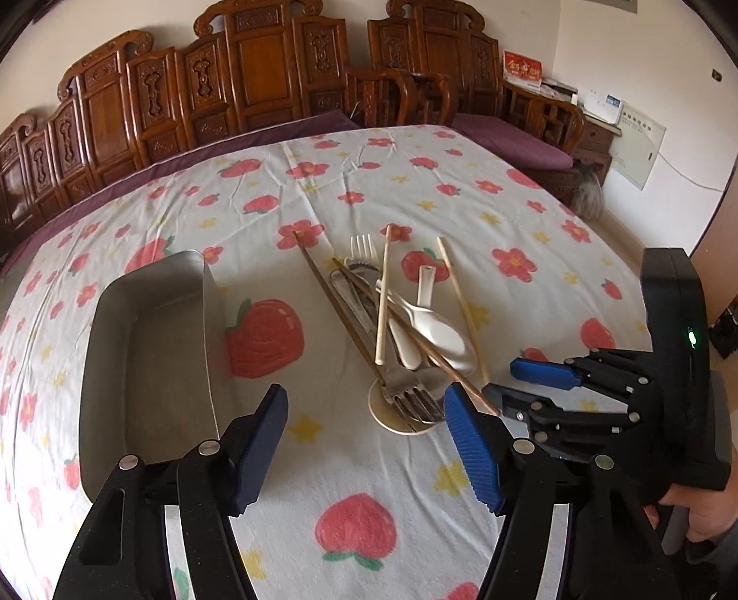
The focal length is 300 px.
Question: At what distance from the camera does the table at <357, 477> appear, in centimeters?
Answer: 16.7

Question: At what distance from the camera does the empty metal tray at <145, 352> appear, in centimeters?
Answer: 21.8

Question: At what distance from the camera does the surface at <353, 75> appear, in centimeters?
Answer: 89.5

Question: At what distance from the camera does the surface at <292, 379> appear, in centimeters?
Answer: 21.2

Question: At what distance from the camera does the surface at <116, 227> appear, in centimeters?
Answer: 37.0

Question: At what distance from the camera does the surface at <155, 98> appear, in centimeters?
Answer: 74.7

